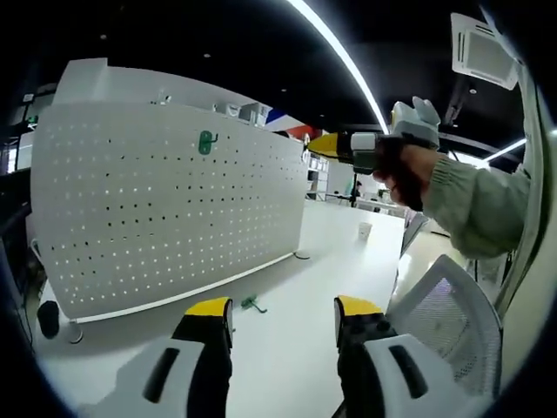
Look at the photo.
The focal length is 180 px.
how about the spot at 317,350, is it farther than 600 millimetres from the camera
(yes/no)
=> no
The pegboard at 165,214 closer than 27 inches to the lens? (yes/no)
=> yes
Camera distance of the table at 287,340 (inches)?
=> 10.4 inches
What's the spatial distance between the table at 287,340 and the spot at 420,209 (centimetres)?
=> 29.0 centimetres
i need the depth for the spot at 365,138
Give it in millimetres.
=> 185 millimetres
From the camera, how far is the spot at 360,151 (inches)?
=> 7.6 inches
